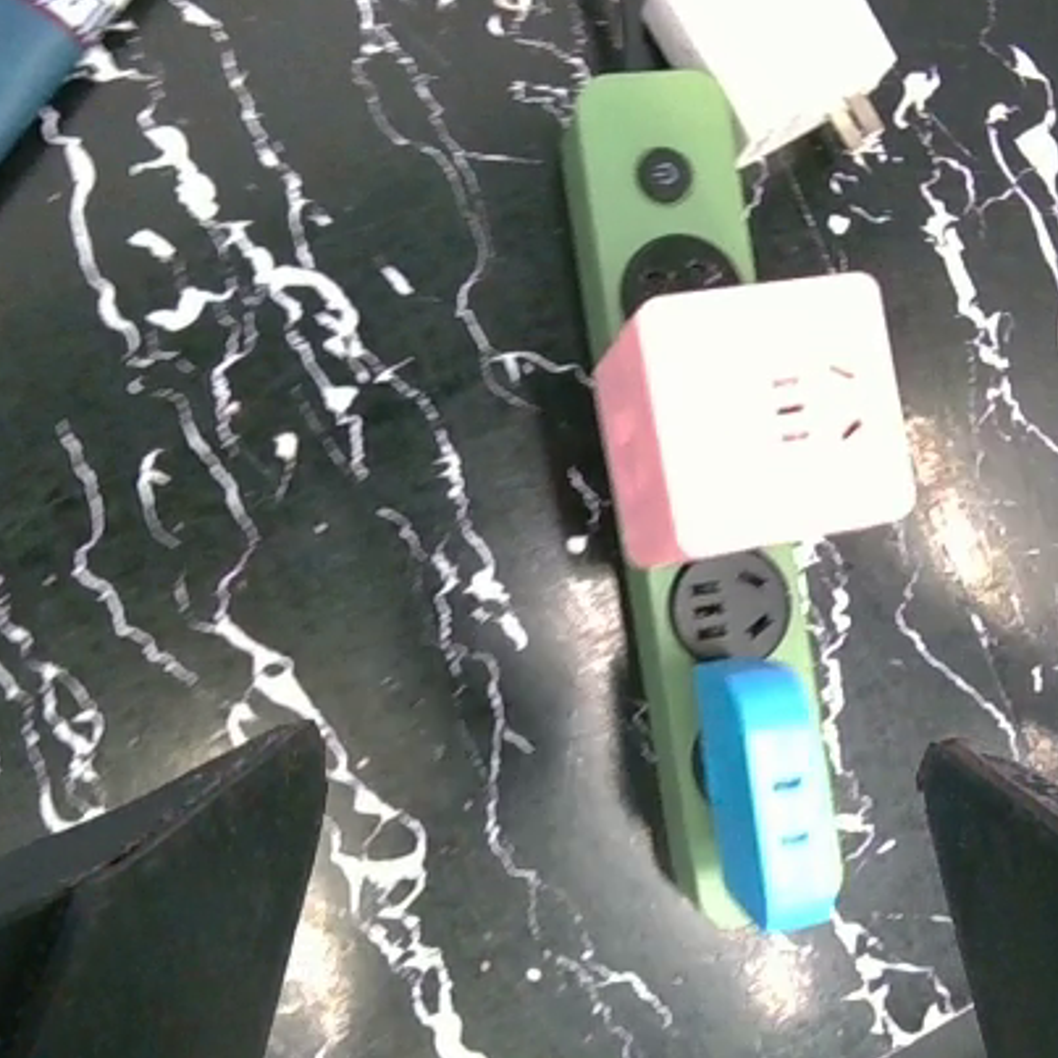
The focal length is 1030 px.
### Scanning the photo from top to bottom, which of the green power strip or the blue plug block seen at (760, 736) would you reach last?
the blue plug block

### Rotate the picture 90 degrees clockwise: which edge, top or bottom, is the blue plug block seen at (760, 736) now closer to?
bottom

